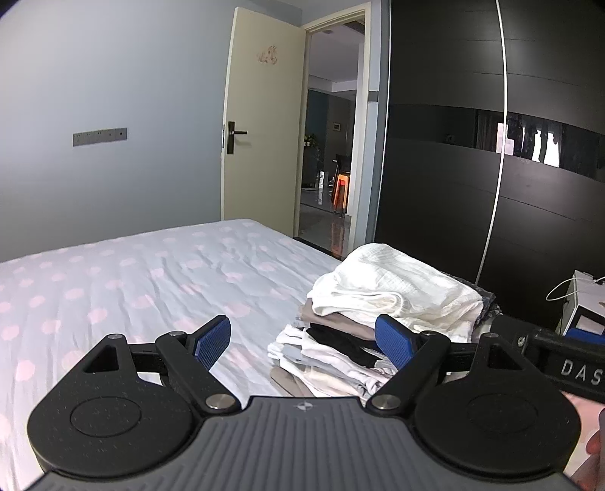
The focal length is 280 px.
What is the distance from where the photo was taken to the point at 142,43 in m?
1.36

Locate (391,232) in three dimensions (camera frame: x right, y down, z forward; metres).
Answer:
(0.631, -0.139, 2.021)

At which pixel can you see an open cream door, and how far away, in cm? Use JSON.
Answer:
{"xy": [261, 121], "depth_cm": 210.7}

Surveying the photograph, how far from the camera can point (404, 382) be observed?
69 mm

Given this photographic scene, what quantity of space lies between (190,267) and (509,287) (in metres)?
1.68

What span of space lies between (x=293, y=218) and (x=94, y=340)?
7.437 ft

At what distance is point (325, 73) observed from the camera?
143.37 inches

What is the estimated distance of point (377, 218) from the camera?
2.08m

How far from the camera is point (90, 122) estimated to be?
1.39 metres

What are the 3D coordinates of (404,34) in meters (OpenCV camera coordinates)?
(0.686, -1.505, 1.439)

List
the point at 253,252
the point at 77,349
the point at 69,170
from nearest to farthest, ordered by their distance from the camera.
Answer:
the point at 77,349 → the point at 253,252 → the point at 69,170

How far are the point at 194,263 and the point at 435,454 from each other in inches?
40.71

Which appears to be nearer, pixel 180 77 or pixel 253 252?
pixel 253 252

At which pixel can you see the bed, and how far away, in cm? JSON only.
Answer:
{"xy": [132, 295], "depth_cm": 72.4}

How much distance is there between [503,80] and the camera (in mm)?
1085

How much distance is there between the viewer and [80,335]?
1.672 ft

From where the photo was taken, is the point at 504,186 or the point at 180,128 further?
the point at 180,128

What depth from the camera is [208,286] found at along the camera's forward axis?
0.82 metres

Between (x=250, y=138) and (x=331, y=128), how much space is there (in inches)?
136.22
